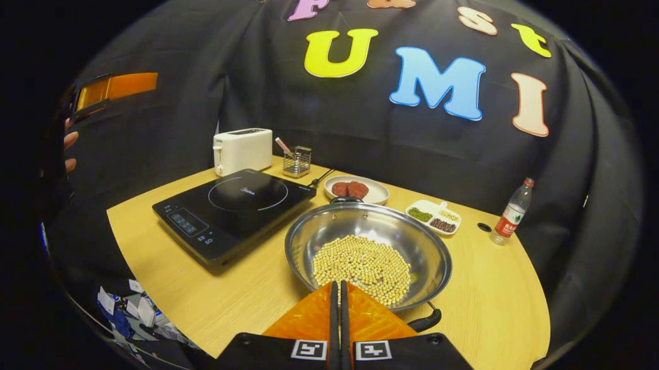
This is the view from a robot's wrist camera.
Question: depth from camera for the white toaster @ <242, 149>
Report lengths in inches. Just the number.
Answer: 23.7

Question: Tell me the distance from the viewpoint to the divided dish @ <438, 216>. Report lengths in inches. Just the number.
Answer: 21.1

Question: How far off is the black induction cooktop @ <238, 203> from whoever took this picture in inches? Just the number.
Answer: 15.7

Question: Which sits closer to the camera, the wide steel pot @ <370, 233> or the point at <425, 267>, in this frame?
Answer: point at <425, 267>

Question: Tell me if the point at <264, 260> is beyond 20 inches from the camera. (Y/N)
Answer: N

